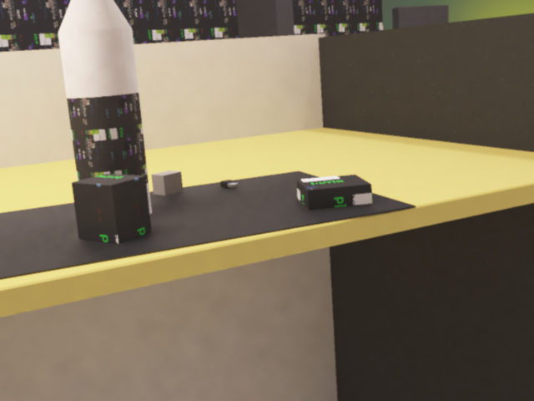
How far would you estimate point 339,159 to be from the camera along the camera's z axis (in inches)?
47.69

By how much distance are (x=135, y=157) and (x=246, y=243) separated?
20.5cm

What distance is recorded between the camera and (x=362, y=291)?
169.4 centimetres

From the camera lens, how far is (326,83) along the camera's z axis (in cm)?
169.4

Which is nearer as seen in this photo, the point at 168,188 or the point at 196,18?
the point at 168,188

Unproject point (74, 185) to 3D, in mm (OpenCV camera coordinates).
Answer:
(-214, -16, 744)

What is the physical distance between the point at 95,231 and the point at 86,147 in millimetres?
123

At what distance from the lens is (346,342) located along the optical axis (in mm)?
1807

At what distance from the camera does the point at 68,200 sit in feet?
3.285

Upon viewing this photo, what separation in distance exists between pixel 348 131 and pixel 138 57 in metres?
0.523

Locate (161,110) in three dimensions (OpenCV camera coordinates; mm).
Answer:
(-244, -207, 1545)

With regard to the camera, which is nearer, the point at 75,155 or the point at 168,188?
the point at 75,155

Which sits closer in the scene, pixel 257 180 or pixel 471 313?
pixel 257 180

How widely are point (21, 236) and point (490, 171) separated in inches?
25.99

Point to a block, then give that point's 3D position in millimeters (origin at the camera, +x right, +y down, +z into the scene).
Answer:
(167, 182), at (-146, -26, 978)

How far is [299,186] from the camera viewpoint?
2.842 ft

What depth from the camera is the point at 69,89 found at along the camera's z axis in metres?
0.805

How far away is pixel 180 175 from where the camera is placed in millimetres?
996
